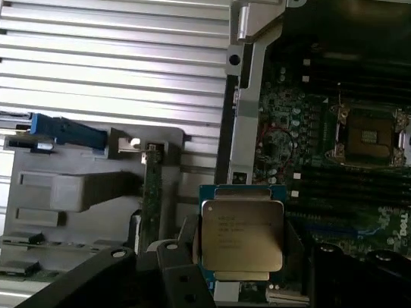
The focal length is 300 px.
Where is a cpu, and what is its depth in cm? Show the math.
Pixel: (240, 237)
Opposite edges: (242, 185), (242, 280)
Size in pixels = 280 − 185 = 95 px
True size ≈ 4.4 cm
Depth = focal length × true size / size in pixels = 300 × 4.4 / 95 = 13.9 cm
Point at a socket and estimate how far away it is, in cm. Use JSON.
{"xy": [368, 137], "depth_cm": 36.1}
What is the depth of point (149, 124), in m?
0.391
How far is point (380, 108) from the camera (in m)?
0.365
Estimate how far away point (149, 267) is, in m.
0.100
